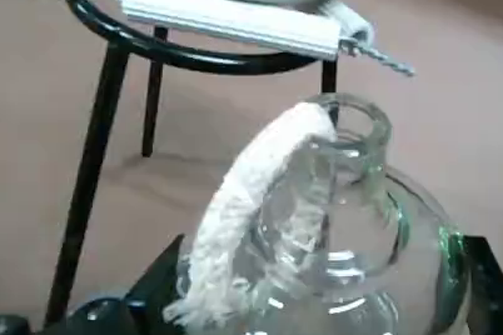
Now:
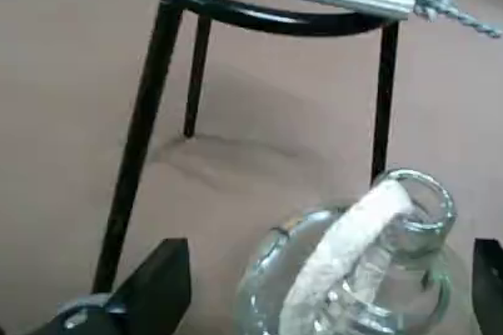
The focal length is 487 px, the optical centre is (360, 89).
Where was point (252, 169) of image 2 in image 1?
[208, 186]
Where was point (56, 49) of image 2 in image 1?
[13, 71]
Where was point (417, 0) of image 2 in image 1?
[341, 42]
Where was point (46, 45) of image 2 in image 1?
[3, 68]
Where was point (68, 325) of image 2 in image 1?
on the gripper
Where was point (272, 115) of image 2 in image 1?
[229, 133]
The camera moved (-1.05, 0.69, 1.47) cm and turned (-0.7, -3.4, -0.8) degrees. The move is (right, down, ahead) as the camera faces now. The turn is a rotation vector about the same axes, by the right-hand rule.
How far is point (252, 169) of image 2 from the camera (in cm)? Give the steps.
Match in image 1: (208, 186)
Lens distortion: small
Corrected for the turn = (208, 186) rotated by (0.7, 3.4, 0.8) degrees = (238, 176)
Disparity in x = 238 − 252 = -14 px
Pixels from centre = 238 − 360 = -122 px
Depth = (focal length × move right − pixels from centre × move ahead) / disparity = (487 × (-1.05) − (-122) × 1.47) / (-14) = (-511.35 − (-179.34)) / (-14) = -332.01 / (-14) = 23.7 cm
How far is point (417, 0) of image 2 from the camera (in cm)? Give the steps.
Match in image 1: (341, 42)
Lens distortion: small
Corrected for the turn = (341, 42) rotated by (0.7, 3.4, 0.8) degrees = (371, 36)
Disparity in x = 371 − 417 = -46 px
Pixels from centre = 371 − 360 = 11 px
Depth = (focal length × move right − pixels from centre × move ahead) / disparity = (487 × (-1.05) − 11 × 1.47) / (-46) = (-511.35 − 16.17) / (-46) = -527.52 / (-46) = 11.5 cm
